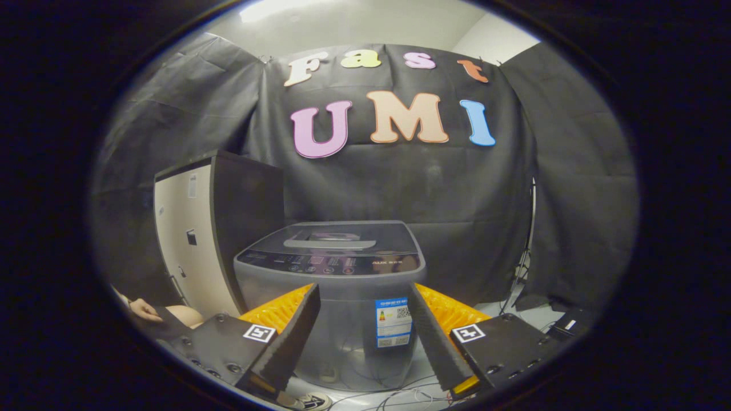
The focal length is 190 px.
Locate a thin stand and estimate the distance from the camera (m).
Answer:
(528, 245), 0.793 m

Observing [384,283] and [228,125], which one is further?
[228,125]

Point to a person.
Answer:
(151, 312)

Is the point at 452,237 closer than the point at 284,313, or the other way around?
the point at 284,313

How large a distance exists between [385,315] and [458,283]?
0.68m

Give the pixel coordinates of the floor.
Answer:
[538,316]

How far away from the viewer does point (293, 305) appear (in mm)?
102

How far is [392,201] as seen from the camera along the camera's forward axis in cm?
73.6

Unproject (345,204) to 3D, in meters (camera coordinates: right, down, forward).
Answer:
(-0.098, -0.038, 0.751)

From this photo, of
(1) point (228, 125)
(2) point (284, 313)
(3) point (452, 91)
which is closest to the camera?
(2) point (284, 313)

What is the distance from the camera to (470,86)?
65.2cm

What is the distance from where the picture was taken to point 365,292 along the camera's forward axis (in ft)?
0.87

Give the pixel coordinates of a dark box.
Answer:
[568, 324]

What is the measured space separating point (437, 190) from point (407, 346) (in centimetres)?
63.7

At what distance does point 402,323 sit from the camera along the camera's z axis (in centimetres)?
27.9

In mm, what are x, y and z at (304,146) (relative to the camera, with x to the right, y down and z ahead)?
(-289, -335, 746)

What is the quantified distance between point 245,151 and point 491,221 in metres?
1.25

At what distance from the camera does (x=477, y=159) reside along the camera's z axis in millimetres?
700

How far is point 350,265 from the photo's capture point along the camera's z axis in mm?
305

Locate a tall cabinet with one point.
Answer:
(200,228)

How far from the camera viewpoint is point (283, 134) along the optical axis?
74.9 centimetres

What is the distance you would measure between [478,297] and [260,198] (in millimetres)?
1151
